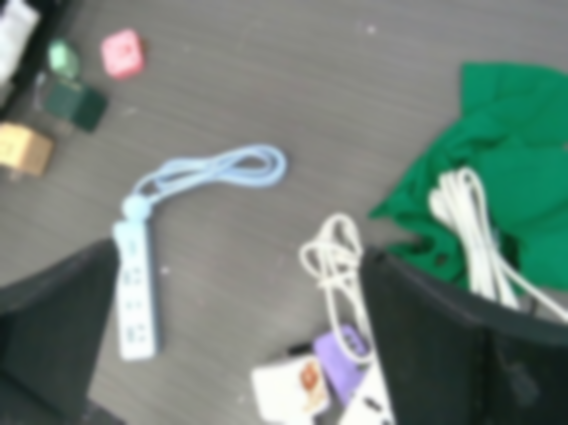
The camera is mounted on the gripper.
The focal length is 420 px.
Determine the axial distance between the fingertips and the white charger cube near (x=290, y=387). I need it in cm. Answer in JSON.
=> {"result_cm": 4.1}
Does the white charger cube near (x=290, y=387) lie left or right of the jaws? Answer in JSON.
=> {"result": "right"}
